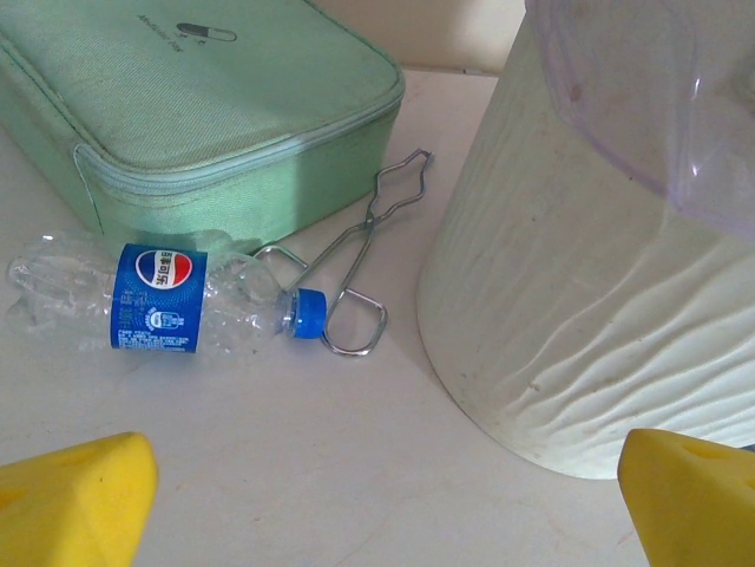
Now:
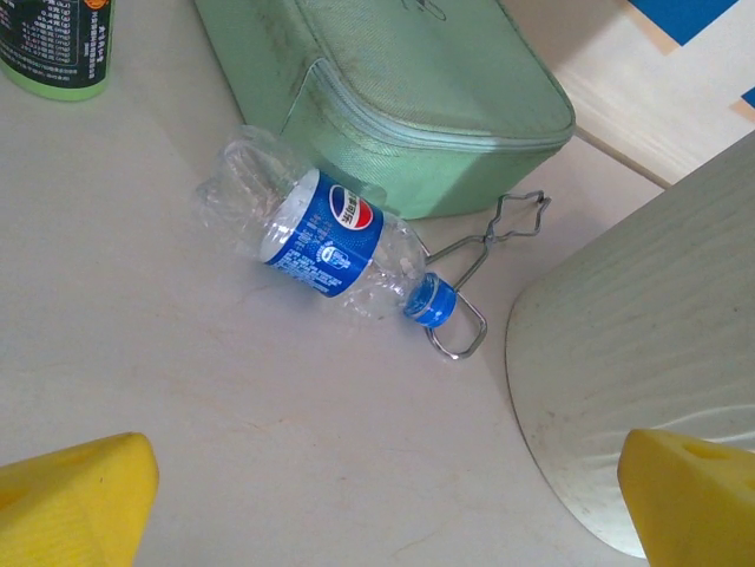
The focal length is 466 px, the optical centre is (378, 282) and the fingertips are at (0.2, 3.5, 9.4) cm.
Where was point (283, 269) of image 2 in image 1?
[131, 348]
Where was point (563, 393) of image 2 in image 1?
[463, 352]
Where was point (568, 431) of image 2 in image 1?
[481, 388]
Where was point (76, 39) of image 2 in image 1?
out of view
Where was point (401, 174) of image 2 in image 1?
[221, 210]
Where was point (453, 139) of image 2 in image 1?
[244, 160]
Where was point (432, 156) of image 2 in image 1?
[237, 182]
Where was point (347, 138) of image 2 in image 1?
[136, 206]
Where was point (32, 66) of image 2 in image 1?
out of view
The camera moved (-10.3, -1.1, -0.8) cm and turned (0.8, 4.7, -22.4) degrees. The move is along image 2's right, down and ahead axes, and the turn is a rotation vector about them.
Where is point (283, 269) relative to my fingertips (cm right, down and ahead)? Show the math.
Same point in image 1: (131, 348)
Lens distortion: small
With the camera's turn undone = (131, 348) rotated by (-0.8, -4.7, 22.4) degrees = (72, 246)
Shift in x = 72 − 283 = -211 px
Pixels from centre = 72 − 378 = -306 px
Depth = (focal length × move right − pixels from centre × move ahead) / shift = (466 × (-10.3) − (-306) × (-0.8)) / (-211) = (-4799.8 − 244.8) / (-211) = -5044.6 / (-211) = 23.9 cm
Right of the camera = (x − centre x) × depth / focal length = (283 − 378) × 23.9 / 466 = -4.9 cm
Down from the camera = (y − centre y) × depth / focal length = (269 − 282) × 23.9 / 466 = -0.7 cm
From the fingertips = (right, down, depth) − fingertips = (-4.9, -0.7, 23.9) − (0.2, 3.5, 9.4) = (-5.1, -4.2, 14.5) cm
Between the fingers? no
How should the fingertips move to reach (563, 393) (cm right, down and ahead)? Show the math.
Same point in image 1: (463, 352)
Lens distortion: small
With the camera's turn undone = (463, 352) rotated by (-0.8, -4.7, 22.4) degrees = (391, 377)
Shift in x = 391 − 563 = -172 px
Pixels from centre = 391 − 378 = 13 px
Depth = (focal length × move right − pixels from centre × move ahead) / shift = (466 × (-10.3) − 13 × (-0.8)) / (-172) = (-4799.8 − (-10.4)) / (-172) = -4789.4 / (-172) = 27.8 cm
Right of the camera = (x − centre x) × depth / focal length = (563 − 378) × 27.8 / 466 = 11.0 cm
Down from the camera = (y − centre y) × depth / focal length = (393 − 282) × 27.8 / 466 = 6.6 cm
From the fingertips = (right, down, depth) − fingertips = (11.0, 6.6, 27.8) − (0.2, 3.5, 9.4) = (10.8, 3.1, 18.4) cm
Between the fingers? no
